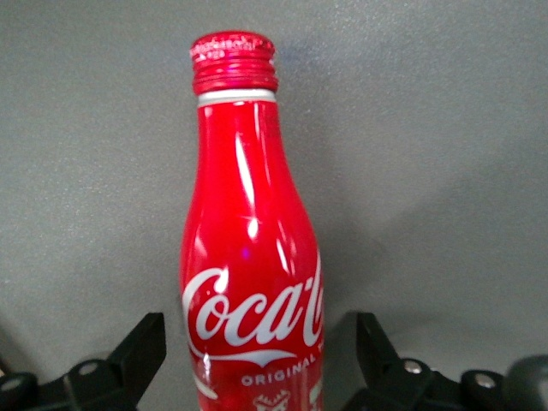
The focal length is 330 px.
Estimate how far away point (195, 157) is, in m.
0.142
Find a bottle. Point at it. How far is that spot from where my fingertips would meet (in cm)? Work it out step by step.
Where the fingertips would meet: at (257, 319), depth: about 15.5 cm
Bottle: at (249, 257), depth: about 9.8 cm
Ahead = object depth - fingertip depth = 9.8 - 15.5 = -5.7 cm
Right of the fingertips: about 0.1 cm
Down from the fingertips: about -3.8 cm
Total distance = sqrt(ahead^2 + right^2 + down^2) = sqrt((-5.7)^2 + 0.1^2 + (-3.8)^2) = 6.9 cm
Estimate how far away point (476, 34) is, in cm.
12.9
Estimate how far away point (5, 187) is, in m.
0.147
